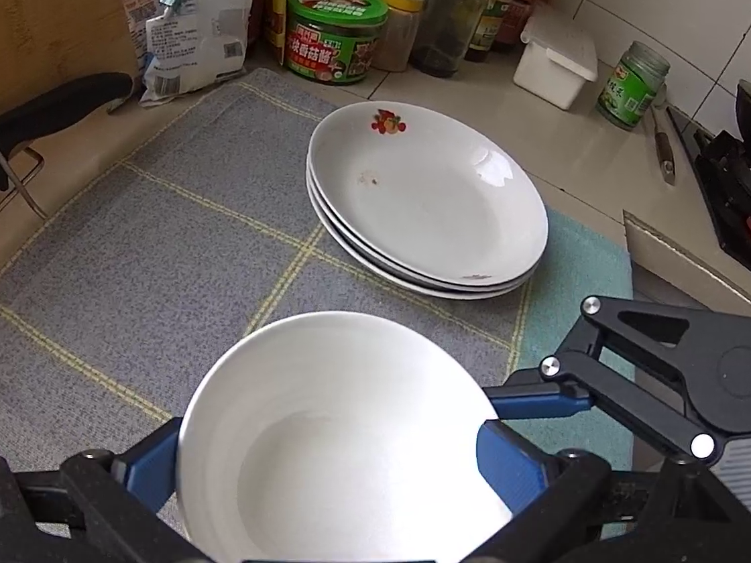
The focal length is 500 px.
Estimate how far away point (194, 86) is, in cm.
40.9
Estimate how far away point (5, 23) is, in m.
0.22
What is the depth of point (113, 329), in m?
0.27
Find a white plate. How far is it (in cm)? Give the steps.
Location: (431, 194)
Opposite edges: (315, 129), (540, 255)
Span in the image = sqrt((540 - 315)**2 + (255 - 129)**2) = 258 px
Actual span ~ 18.0 cm
Depth = focal length * actual span / span in the image = 500 * 18.0 / 258 = 34.9 cm
